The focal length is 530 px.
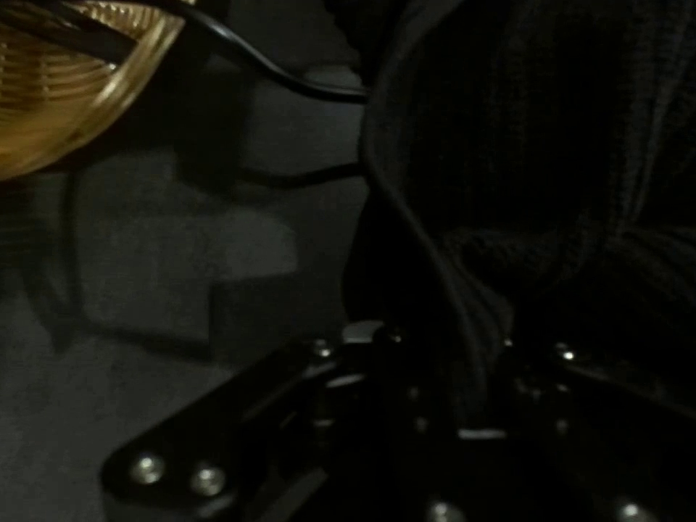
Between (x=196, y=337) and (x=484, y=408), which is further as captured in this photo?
(x=196, y=337)

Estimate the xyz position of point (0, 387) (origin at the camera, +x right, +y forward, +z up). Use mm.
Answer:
(-145, 212, -53)

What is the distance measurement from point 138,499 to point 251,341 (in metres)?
0.12

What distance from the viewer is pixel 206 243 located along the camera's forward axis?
0.20 meters

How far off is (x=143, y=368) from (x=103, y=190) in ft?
0.24

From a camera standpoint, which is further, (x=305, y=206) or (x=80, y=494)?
(x=305, y=206)

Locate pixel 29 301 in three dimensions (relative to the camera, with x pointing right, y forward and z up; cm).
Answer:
(-13.2, 21.3, -1.7)

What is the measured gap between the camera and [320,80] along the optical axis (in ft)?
0.66

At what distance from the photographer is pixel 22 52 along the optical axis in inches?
8.16

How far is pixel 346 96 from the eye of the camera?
19.4 cm

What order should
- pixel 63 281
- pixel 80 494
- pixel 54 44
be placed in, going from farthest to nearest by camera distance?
pixel 63 281, pixel 54 44, pixel 80 494

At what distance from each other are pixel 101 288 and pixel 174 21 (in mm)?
108

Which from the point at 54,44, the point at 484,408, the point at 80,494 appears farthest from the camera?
the point at 54,44

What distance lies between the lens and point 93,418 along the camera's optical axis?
205 mm

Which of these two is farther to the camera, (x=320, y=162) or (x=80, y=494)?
(x=320, y=162)

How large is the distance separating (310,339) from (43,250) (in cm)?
15.1

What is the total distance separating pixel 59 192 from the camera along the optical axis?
0.700ft

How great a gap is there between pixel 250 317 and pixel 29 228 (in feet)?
0.34

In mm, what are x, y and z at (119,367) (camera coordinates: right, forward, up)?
(-91, 205, -42)

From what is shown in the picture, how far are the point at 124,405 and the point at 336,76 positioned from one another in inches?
5.95

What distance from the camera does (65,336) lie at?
0.21 m

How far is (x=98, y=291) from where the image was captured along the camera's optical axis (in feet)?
0.68

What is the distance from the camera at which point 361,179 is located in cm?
19.6
